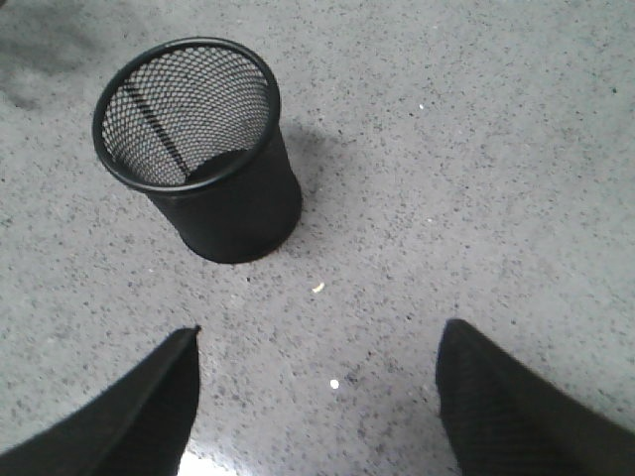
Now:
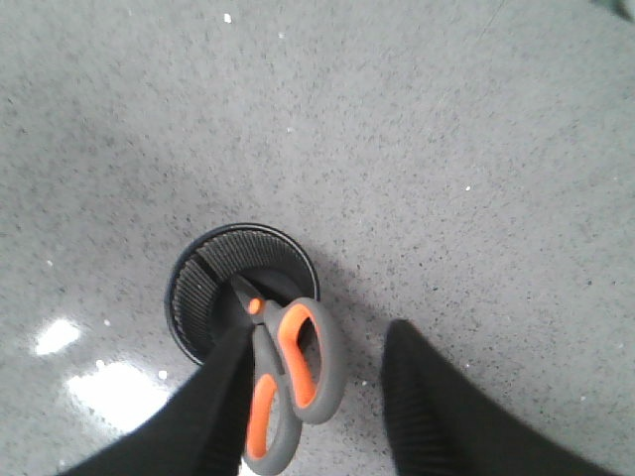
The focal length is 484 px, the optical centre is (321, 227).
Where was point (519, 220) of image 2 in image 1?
[513, 49]
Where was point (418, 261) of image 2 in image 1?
[408, 110]
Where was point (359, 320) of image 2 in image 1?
[350, 182]
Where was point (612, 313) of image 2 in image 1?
out of view
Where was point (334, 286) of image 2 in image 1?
[316, 154]
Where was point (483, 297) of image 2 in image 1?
[490, 131]
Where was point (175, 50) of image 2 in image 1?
out of view
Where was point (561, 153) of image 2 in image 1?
out of view
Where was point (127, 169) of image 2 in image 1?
[73, 91]
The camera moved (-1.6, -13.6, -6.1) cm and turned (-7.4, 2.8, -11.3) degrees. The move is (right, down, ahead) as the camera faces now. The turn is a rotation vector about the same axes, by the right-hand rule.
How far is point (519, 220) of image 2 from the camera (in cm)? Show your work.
Match in image 1: (513, 49)
Lens distortion: small
Without the rotation = (513, 49) rotated by (7.4, -2.8, 11.3) degrees = (534, 20)
Disparity in y = 20 - 220 = -200 px
Pixels from centre = 20 - 227 = -207 px
Depth = (focal length · move down - pixels from centre · move ahead) / disparity = (484 · (-13.6) - (-207) · (-6.1)) / (-200) = (-6582.4 - 1262.7) / (-200) = -7845.1 / (-200) = 39.2 cm
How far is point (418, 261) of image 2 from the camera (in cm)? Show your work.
Match in image 1: (408, 110)
Lens distortion: small
Without the rotation = (408, 110) rotated by (7.4, -2.8, 11.3) degrees = (415, 61)
Disparity in y = 61 - 261 = -200 px
Pixels from centre = 61 - 227 = -166 px
Depth = (focal length · move down - pixels from centre · move ahead) / disparity = (484 · (-13.6) - (-166) · (-6.1)) / (-200) = (-6582.4 - 1012.6) / (-200) = -7595 / (-200) = 38.0 cm
